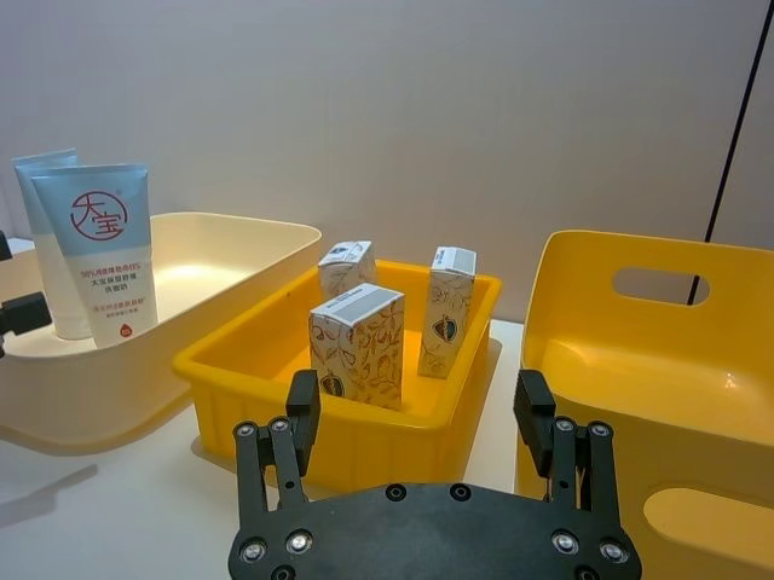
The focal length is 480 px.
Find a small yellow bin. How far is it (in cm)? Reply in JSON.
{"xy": [402, 446], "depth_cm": 25.5}
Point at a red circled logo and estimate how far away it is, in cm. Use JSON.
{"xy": [98, 212], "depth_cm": 36.5}
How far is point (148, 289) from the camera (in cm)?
39.9
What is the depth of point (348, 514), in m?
0.116
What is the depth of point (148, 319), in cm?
40.1
